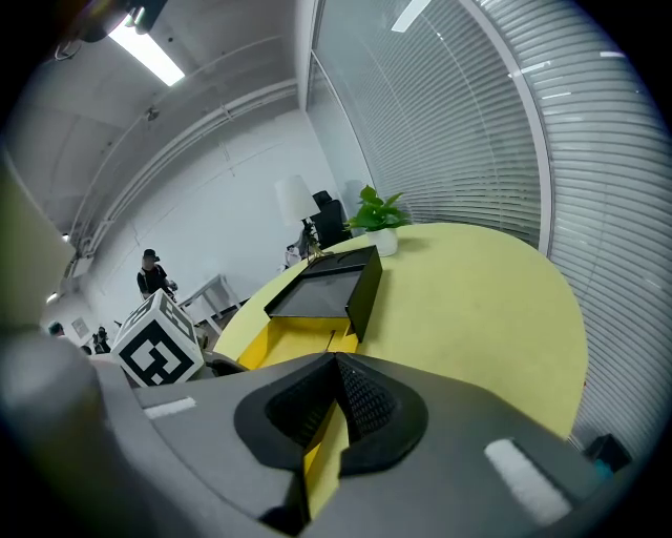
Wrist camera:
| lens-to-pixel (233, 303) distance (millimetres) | 2573 |
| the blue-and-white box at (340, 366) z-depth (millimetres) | can't see any blue-and-white box |
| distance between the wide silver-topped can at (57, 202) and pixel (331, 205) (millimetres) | wide silver-topped can not visible |
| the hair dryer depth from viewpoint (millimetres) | can't see any hair dryer |
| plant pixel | (378, 215) |
